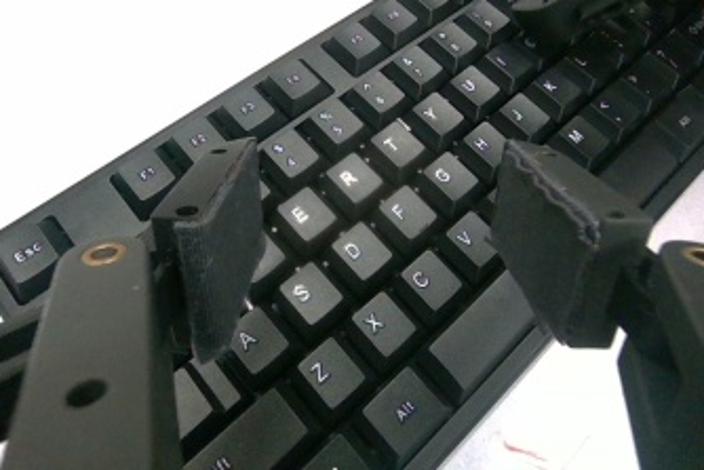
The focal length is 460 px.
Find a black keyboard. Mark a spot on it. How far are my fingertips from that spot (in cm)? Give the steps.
Where the fingertips would meet: pixel (368, 197), depth ≈ 10.8 cm
Black keyboard: pixel (388, 338), depth ≈ 12.2 cm
Ahead = object depth − fingertip depth = 12.2 − 10.8 = 1.4 cm
Right of the fingertips ≈ 0.6 cm
Down from the fingertips ≈ 3.7 cm
Straight-line distance = √(ahead² + right² + down²) = √(1.4² + 0.6² + 3.7²) = 4.0 cm
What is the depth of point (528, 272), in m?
0.094
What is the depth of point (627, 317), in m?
0.071
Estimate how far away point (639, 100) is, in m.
0.163
